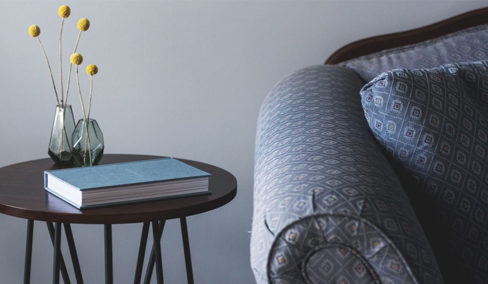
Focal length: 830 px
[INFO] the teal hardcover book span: 27 centimeters
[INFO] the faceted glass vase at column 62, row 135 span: 11 centimeters
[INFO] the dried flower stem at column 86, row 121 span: 19 centimeters
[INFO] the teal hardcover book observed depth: 136 centimeters
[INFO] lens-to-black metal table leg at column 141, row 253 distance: 165 centimeters
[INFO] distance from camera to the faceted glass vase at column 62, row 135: 158 centimeters
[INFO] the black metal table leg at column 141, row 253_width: 1 centimeter
